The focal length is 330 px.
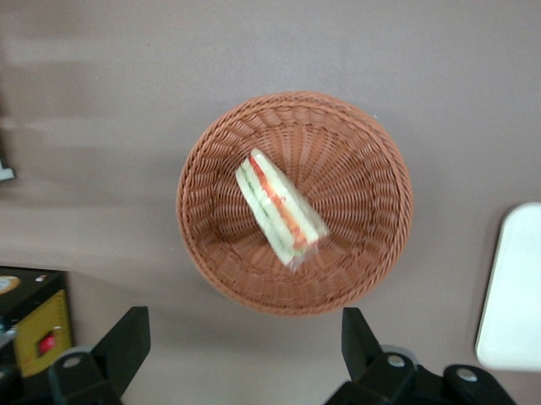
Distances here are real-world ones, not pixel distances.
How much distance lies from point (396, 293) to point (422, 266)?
56mm

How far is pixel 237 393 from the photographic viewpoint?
559 millimetres

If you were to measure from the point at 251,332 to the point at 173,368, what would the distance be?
0.153 meters

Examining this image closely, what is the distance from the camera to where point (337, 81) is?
0.414 m

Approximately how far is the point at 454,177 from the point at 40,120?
57.0cm

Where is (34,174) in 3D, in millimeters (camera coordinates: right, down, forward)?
(-344, -47, 469)

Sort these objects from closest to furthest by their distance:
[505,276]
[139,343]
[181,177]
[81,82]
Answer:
[139,343] < [181,177] < [81,82] < [505,276]

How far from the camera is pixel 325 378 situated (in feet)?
1.776

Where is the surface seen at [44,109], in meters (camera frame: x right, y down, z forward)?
(-0.310, -0.133, 0.443)

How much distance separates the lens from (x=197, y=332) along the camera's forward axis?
20.85 inches

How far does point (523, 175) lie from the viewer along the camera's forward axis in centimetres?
43.5

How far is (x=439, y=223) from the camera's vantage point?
45.8 cm

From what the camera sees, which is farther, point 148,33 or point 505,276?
point 505,276

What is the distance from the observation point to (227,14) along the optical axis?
0.399 meters

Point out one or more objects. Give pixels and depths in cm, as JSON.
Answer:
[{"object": "tray", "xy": [511, 294], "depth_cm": 48.1}, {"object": "basket", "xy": [373, 160], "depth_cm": 40.8}]

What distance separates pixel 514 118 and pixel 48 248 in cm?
68.1

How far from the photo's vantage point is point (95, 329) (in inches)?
21.14

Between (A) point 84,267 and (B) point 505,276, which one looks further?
(A) point 84,267
